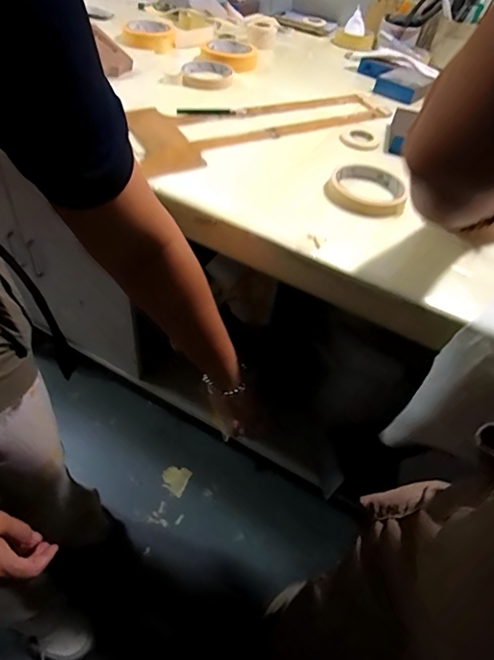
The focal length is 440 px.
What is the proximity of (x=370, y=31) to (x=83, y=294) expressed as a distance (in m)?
0.82

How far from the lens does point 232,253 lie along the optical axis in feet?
1.62

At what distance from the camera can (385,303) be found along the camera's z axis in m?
0.42

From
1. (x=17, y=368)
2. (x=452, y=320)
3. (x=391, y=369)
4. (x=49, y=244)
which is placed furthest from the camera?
(x=49, y=244)

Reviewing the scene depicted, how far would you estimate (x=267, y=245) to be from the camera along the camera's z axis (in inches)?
18.10

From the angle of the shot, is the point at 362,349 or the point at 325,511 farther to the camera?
the point at 325,511

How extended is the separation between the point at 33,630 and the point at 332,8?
142.5cm

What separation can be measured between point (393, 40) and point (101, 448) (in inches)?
42.42

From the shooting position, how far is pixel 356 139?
0.62m

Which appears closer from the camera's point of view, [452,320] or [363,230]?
[452,320]

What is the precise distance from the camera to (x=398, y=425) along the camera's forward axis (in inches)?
18.66

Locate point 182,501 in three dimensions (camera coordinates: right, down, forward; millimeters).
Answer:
(-149, 398, 1013)

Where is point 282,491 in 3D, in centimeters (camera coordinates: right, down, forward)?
(8.2, 38.2, 104.6)

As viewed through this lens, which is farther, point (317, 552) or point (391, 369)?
point (317, 552)

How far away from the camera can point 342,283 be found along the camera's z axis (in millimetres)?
437

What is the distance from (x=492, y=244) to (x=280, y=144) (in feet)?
0.96

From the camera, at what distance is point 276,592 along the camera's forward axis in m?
0.90

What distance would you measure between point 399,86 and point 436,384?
54.0cm

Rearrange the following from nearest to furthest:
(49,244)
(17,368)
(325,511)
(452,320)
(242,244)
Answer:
1. (452,320)
2. (242,244)
3. (17,368)
4. (49,244)
5. (325,511)

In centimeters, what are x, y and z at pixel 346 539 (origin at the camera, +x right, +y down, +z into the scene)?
(21.5, 45.3, 96.3)

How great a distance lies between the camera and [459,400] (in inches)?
16.96

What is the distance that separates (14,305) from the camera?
0.53 meters

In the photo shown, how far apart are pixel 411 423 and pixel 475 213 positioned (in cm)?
24.1
